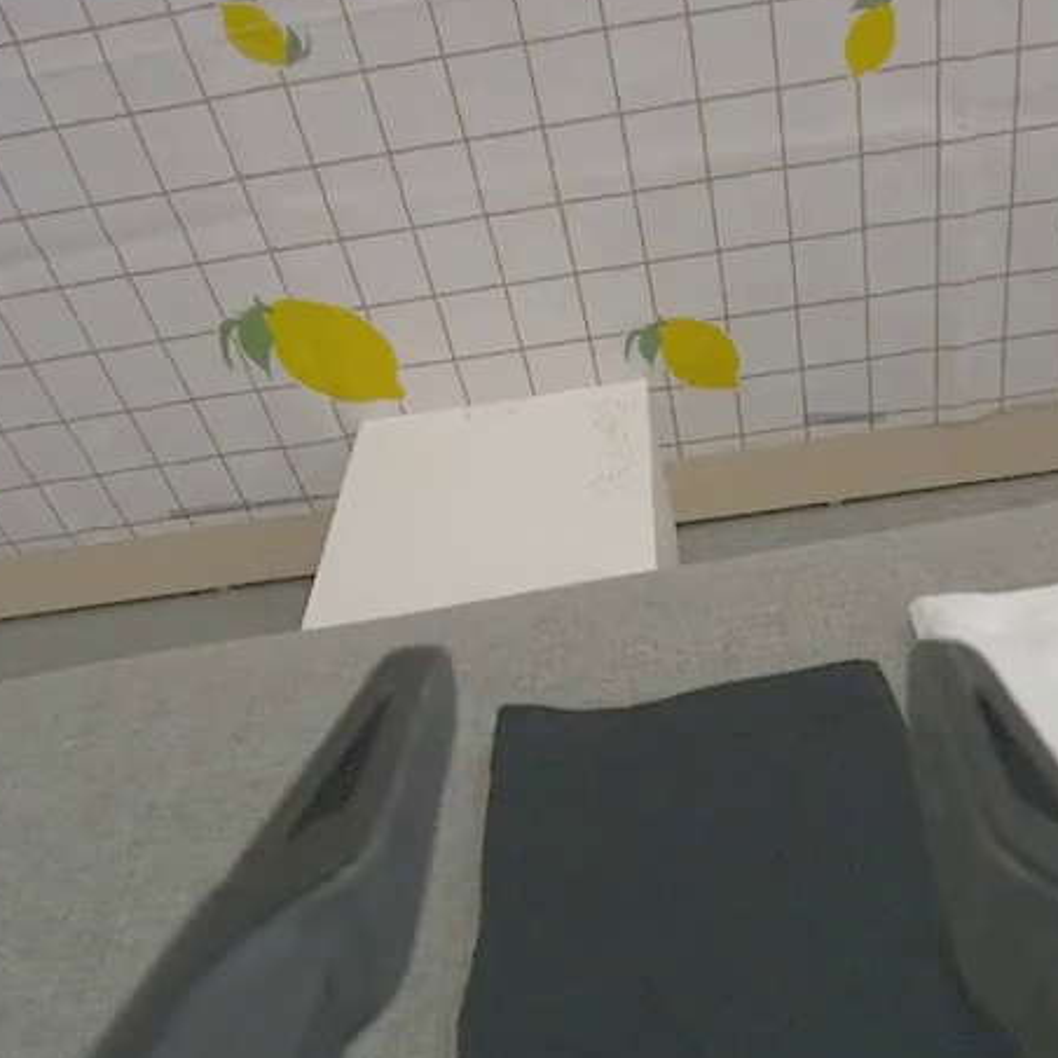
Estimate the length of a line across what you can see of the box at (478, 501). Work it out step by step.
Actual size ≈ 21.8 cm
Edges: (331, 527), (661, 470)
Size in pixels = √((661 - 331)² + (527 - 470)²) = 335 px
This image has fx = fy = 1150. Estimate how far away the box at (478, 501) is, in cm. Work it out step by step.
Depth = focal length · actual size / size in pixels = 1150 · 21.8 / 335 = 74.8 cm
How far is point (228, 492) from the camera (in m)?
0.87
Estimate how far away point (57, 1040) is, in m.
0.26
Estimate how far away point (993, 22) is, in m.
0.66
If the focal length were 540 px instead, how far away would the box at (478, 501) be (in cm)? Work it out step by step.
Depth = focal length · actual size / size in pixels = 540 · 21.8 / 335 = 35.1 cm
